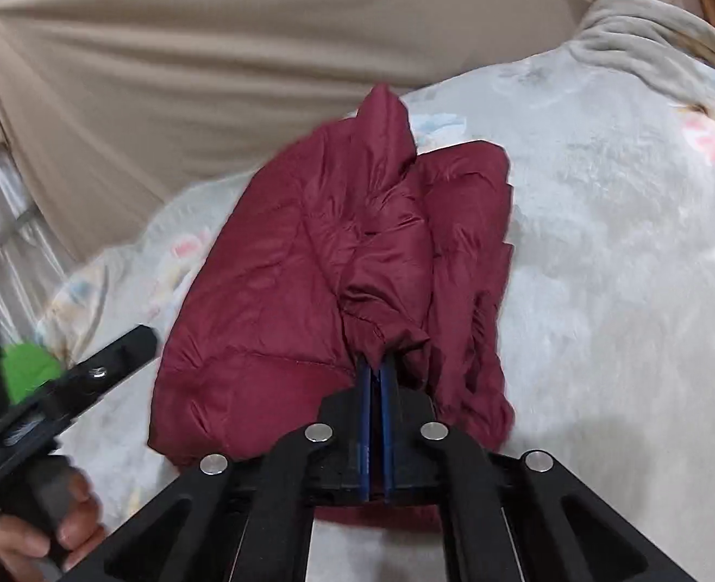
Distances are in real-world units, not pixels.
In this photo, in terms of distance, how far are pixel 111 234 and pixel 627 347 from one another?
108.2 centimetres

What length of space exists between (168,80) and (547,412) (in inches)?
27.54

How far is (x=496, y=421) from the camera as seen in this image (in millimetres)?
137

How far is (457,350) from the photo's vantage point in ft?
0.45

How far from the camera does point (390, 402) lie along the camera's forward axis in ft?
0.30

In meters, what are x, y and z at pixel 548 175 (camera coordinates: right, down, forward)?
(0.177, -0.106, 0.262)

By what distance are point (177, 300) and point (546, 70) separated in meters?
0.68

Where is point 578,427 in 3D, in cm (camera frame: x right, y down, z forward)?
(10.7, 6.8, 12.7)

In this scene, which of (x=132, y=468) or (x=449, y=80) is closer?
(x=132, y=468)

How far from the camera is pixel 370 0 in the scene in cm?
35.8

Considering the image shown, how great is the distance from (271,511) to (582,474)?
0.14m

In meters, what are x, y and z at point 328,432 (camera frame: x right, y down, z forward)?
(-0.007, 0.034, 0.077)

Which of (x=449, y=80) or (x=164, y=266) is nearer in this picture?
(x=449, y=80)

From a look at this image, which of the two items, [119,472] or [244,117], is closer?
[119,472]

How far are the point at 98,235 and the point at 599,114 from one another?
115.2 cm

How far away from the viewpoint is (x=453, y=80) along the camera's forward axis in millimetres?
449

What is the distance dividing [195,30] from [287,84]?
0.20m

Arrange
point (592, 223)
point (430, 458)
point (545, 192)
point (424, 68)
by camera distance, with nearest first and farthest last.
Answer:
point (430, 458) < point (592, 223) < point (545, 192) < point (424, 68)

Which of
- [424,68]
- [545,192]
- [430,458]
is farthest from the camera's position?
[424,68]

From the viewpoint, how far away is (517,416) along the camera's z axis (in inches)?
5.89

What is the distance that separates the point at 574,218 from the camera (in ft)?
0.72

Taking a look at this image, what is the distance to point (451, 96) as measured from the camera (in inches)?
16.64

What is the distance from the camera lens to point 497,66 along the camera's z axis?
16.52 inches
